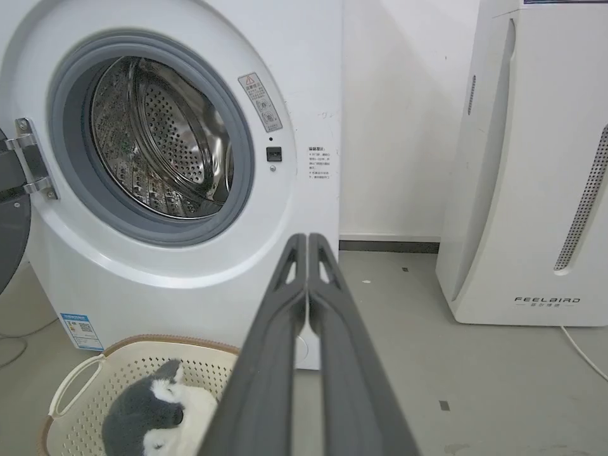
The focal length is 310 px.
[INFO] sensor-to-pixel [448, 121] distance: 863 mm
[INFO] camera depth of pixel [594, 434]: 537 mm
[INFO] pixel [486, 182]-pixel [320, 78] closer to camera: pixel [320, 78]
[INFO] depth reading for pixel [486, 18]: 565 mm
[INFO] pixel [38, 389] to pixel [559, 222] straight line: 1148 mm
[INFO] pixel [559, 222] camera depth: 602 mm
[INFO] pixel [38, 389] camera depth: 660 mm
